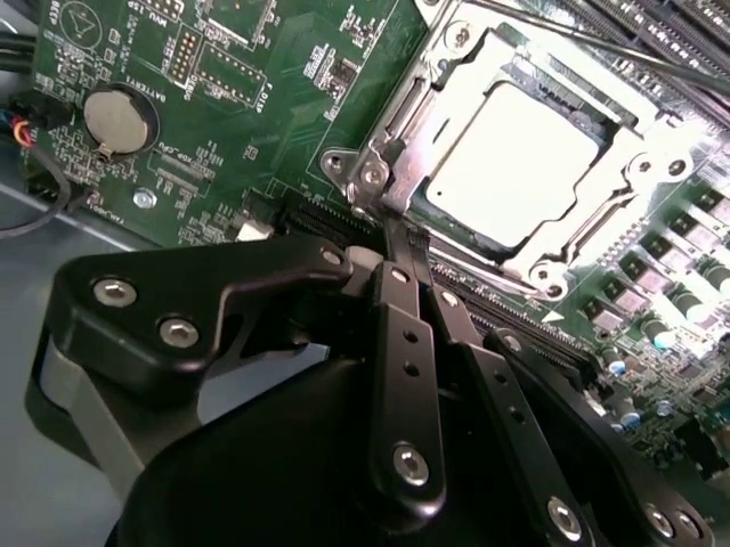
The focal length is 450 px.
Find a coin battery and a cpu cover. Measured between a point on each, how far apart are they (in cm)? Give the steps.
Coin battery: at (119, 122), depth ≈ 14.1 cm
Cpu cover: at (392, 147), depth ≈ 14.0 cm
Gap across the image ≈ 8.6 cm
Depth gap = 14.1 − 14.0 = 0.1 cm
Total distance = √(gap across the image² + depth gap²) = √(8.6² + 0.1²) = 8.6 cm
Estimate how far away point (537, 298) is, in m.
0.17
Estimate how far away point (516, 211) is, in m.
0.15
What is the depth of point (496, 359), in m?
0.10
